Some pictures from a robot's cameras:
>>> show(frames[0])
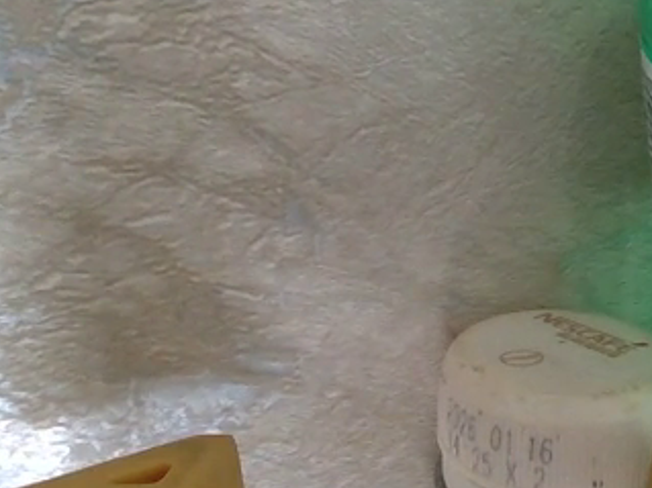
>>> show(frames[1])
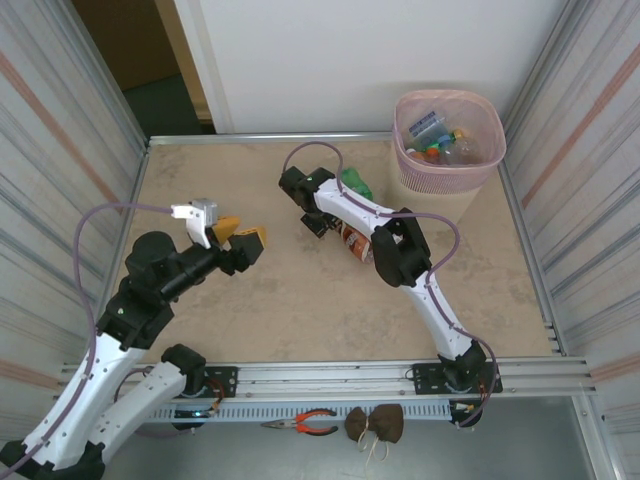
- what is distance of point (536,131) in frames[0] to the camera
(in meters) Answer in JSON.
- {"estimate_m": 0.106}
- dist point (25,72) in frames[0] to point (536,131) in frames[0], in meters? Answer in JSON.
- {"estimate_m": 0.063}
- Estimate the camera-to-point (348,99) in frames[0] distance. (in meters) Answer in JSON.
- {"estimate_m": 0.099}
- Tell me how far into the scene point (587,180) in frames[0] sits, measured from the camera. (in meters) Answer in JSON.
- {"estimate_m": 0.111}
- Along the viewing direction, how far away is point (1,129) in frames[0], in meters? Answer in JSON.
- {"estimate_m": 0.092}
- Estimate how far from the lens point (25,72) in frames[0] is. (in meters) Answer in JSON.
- {"estimate_m": 0.090}
